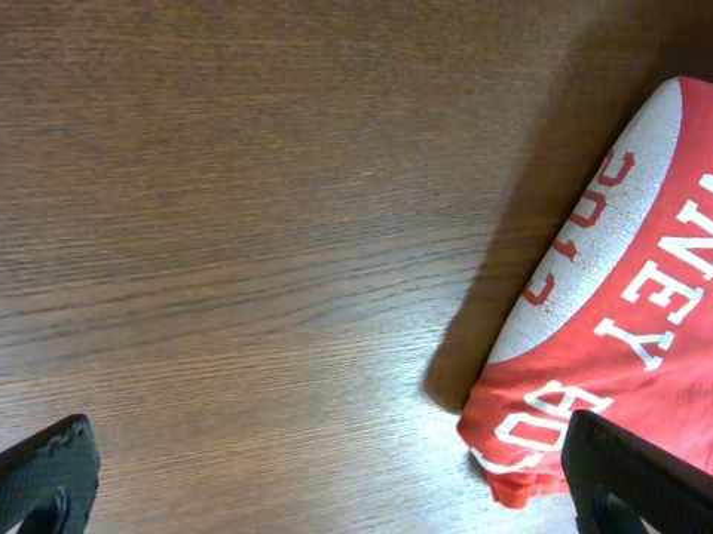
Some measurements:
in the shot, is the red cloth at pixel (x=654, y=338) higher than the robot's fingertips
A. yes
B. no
A
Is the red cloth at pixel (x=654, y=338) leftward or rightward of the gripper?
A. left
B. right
B
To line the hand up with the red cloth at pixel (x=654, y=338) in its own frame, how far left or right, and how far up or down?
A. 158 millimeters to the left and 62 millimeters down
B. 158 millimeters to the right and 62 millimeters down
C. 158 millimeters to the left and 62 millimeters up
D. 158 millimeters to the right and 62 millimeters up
B
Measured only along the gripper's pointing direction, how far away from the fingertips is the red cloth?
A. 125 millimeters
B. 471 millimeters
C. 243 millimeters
A
